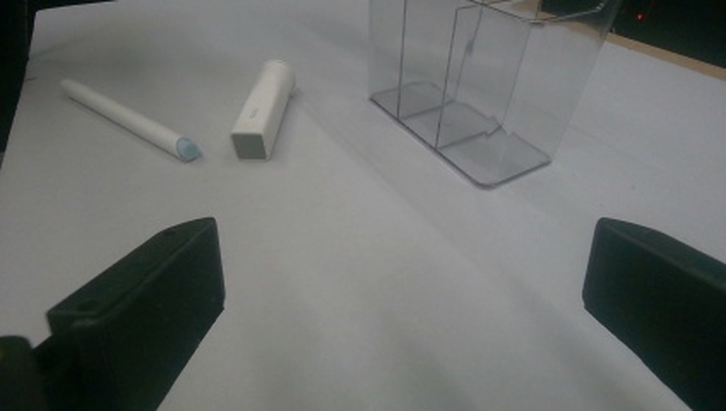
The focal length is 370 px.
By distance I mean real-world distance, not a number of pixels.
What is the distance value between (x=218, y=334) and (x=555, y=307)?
132 mm

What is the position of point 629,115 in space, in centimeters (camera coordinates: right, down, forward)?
(19.3, -6.5, 26.7)

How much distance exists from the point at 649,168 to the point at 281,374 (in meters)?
0.23

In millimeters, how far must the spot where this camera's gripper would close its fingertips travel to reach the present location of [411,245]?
62

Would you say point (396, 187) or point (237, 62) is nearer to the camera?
point (396, 187)

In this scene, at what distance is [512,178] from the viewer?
0.21 m

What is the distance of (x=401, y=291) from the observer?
153 mm

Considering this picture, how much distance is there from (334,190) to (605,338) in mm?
135

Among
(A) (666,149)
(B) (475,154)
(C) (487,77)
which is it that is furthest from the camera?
(A) (666,149)

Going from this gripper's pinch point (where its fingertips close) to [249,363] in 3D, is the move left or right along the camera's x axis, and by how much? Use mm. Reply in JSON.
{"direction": "left", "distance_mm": 49}

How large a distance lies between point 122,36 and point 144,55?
2.52 inches

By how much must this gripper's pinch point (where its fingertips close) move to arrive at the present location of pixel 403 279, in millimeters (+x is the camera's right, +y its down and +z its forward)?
(8, 25, 45)

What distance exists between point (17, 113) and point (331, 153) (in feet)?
0.72

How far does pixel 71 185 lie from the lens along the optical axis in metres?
0.20

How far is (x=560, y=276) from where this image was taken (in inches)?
6.31

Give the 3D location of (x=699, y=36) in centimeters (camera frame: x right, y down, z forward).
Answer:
(128.0, -64.1, 141.0)

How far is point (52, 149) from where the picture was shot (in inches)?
8.74

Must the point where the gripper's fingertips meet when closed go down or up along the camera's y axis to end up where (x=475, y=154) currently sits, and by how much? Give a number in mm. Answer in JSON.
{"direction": "up", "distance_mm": 33}

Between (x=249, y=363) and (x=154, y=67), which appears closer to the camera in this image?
(x=249, y=363)

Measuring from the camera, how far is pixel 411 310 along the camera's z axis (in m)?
0.15

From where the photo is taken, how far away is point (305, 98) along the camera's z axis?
0.28m

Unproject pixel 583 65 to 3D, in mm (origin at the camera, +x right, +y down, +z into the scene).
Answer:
(106, -67, 177)

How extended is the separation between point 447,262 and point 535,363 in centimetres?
5.1

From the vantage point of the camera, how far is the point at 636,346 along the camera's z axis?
7.6cm

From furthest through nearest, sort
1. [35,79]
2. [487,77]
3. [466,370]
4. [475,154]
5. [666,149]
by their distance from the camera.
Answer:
[35,79]
[666,149]
[475,154]
[487,77]
[466,370]

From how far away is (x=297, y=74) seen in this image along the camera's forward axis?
0.31m

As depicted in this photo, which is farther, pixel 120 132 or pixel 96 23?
pixel 96 23
